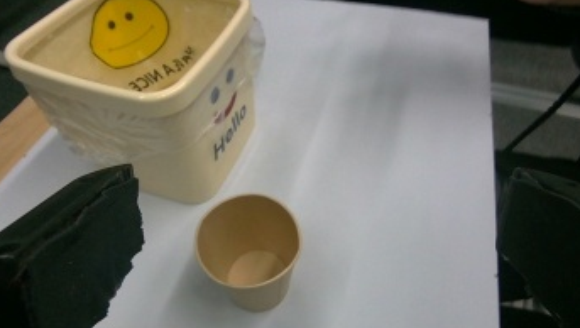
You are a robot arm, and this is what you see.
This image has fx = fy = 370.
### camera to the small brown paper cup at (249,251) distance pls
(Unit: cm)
Roughly 32.8 centimeters from the viewpoint.

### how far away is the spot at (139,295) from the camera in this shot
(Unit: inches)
Estimated at 12.2 inches.

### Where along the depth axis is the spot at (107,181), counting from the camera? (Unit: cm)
It's 7.9 centimeters away.

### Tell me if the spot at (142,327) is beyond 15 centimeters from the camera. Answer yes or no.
yes

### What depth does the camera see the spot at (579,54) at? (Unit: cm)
It's roughly 39.8 centimeters from the lens.

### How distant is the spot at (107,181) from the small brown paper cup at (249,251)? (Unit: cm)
It comes to 26.1 centimeters.

